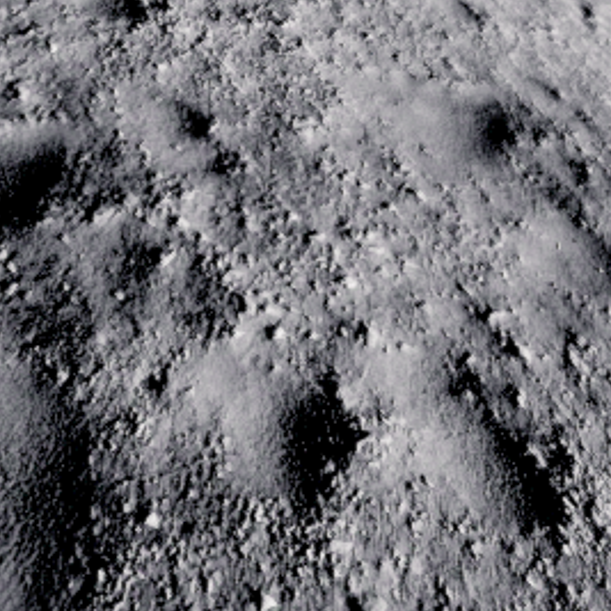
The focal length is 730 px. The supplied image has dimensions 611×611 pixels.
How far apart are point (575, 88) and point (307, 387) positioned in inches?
219

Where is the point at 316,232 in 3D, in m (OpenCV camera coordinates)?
(0.04, -0.43, 4.28)

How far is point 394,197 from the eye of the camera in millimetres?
4878

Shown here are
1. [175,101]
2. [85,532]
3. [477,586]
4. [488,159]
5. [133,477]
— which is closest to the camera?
[85,532]

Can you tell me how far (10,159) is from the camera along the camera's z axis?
375cm

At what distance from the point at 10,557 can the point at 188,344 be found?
49.1 inches

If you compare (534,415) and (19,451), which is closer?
(19,451)

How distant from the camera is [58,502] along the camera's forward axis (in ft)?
8.58

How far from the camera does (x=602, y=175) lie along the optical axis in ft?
20.9

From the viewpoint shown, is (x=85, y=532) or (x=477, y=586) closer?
(x=85, y=532)

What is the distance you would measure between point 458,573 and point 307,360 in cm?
112

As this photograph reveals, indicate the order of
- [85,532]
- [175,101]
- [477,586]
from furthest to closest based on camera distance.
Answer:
[175,101], [477,586], [85,532]

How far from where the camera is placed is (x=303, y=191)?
4.52 m

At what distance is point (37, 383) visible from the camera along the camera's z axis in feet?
9.52

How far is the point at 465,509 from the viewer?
11.0ft

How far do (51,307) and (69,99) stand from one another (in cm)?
171

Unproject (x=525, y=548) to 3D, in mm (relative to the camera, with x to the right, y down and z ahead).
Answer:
(914, 1037, 3335)

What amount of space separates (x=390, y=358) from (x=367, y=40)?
371 centimetres

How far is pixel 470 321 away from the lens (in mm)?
4281

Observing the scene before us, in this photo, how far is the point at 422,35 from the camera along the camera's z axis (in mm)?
7014

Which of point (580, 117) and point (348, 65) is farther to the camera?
point (580, 117)

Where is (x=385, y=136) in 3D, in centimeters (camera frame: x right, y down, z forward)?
(55, -123, 542)

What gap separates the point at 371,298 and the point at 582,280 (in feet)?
5.75
